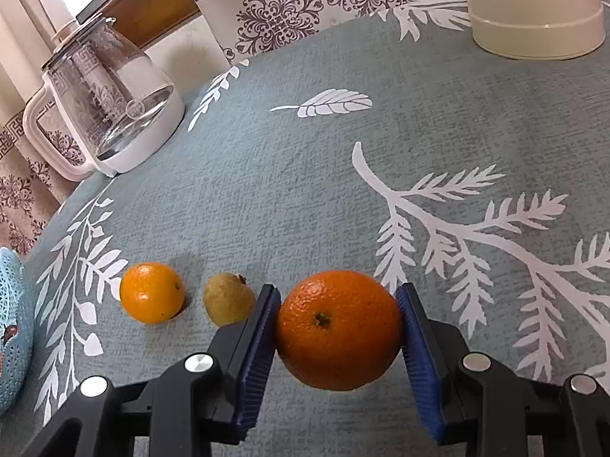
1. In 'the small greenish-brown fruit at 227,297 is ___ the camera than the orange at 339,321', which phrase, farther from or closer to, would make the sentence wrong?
closer to
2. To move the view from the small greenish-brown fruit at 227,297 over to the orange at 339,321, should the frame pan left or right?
right
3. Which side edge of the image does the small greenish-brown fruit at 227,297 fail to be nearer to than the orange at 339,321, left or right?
right
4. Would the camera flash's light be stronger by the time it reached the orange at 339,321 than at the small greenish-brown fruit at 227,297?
yes
